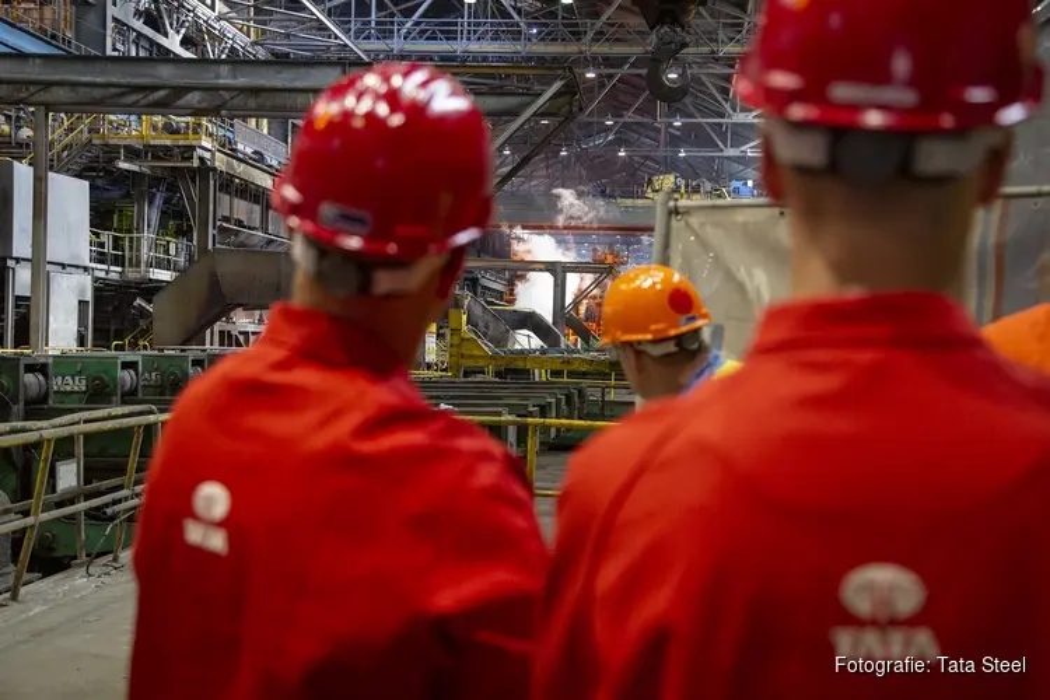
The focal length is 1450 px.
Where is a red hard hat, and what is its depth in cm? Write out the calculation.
Pixel: (391, 167)
Opposite edges: (273, 200), (489, 139)
Apparent size = sqrt((489 - 273)^2 + (200 - 139)^2) = 224 px
Real size: about 29.3 cm
Depth = focal length * real size / apparent size = 1450 * 29.3 / 224 = 189.7 cm
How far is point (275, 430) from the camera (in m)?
1.85
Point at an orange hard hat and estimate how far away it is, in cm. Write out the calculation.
Pixel: (651, 307)
Opposite edges: (604, 312), (700, 300)
Apparent size = sqrt((700 - 604)^2 + (312 - 300)^2) = 97 px
Real size: about 21.3 cm
Depth = focal length * real size / apparent size = 1450 * 21.3 / 97 = 318.4 cm
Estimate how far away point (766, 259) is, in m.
3.56
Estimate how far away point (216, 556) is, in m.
1.87
